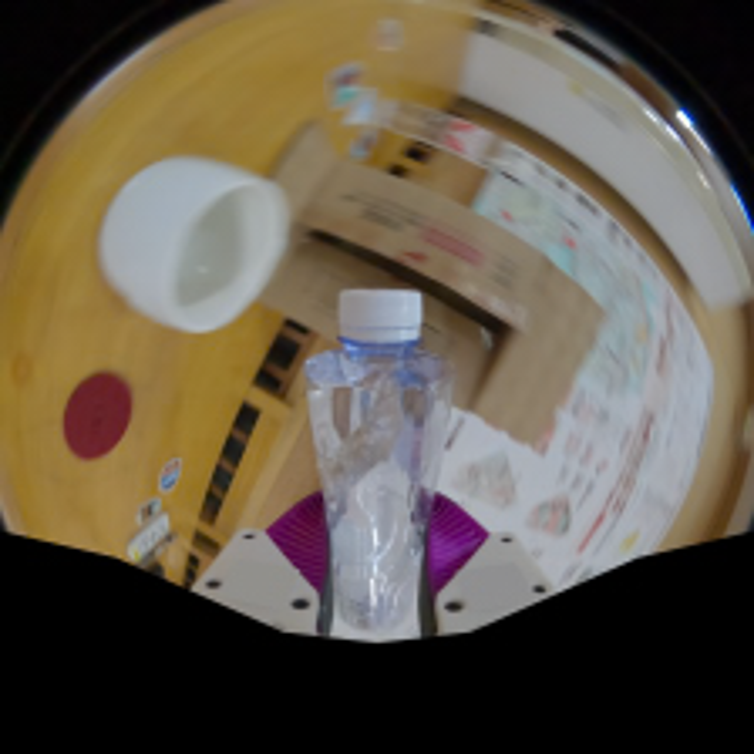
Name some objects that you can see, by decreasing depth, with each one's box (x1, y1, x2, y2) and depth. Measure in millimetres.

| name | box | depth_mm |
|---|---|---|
| brown cardboard box | [263, 125, 603, 444] | 315 |
| white cup | [101, 158, 289, 333] | 152 |

